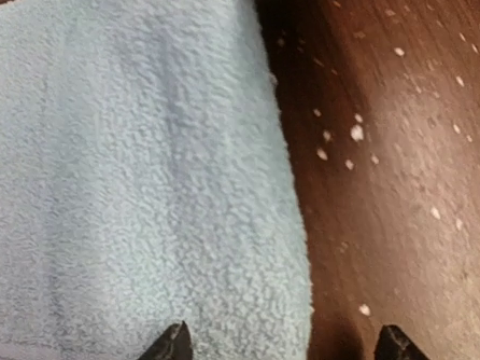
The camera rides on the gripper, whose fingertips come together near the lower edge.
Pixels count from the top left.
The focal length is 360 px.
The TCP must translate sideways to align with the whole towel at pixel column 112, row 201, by 5.7 cm left.
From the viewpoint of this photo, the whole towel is 11.0 cm away.
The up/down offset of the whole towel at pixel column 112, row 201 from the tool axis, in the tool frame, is 2.8 cm up.
